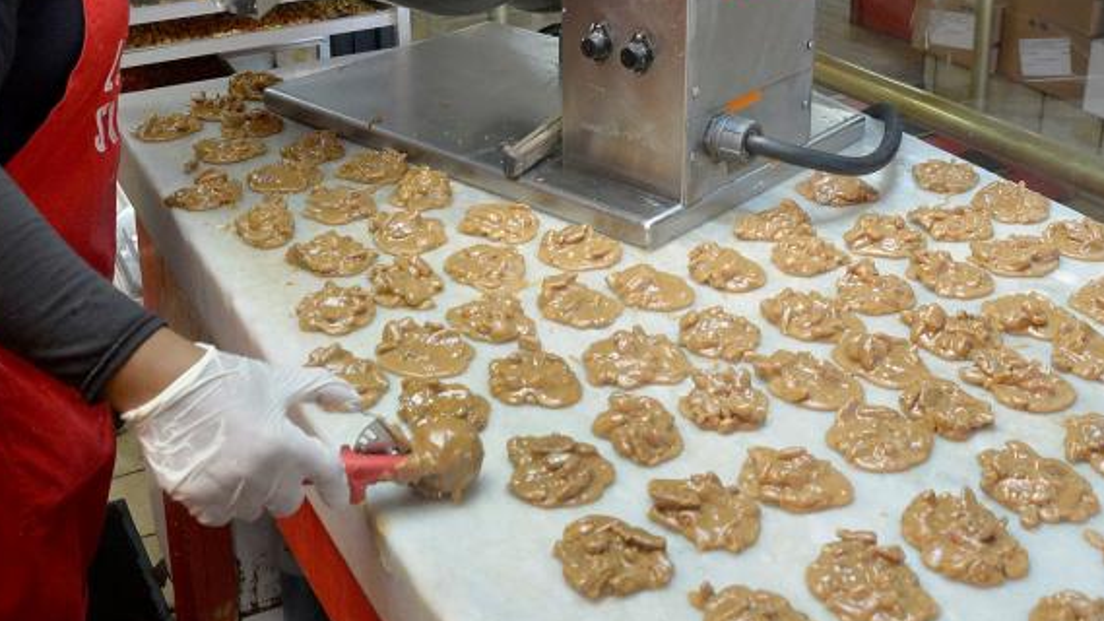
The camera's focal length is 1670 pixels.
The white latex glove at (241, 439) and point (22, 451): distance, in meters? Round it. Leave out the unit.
0.2
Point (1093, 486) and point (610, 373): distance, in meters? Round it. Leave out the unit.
0.4
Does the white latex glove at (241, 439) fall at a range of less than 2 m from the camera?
yes
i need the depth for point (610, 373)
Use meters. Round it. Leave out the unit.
1.5
